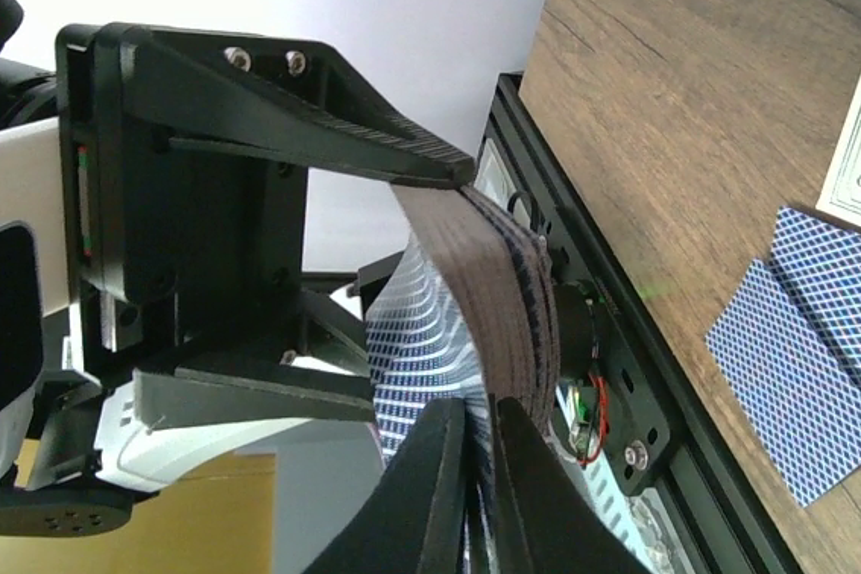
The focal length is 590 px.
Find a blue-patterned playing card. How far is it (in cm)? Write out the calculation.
Location: (811, 418)
Edges: (726, 309), (848, 473)
Size in pixels = √((848 − 726)² + (473 − 309)²) = 204 px
Physical size ≈ 8.3 cm
Depth = focal length × physical size / size in pixels = 590 × 8.3 / 204 = 24.0 cm
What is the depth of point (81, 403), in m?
0.388
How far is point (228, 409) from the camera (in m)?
0.155
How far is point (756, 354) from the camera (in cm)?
26.2
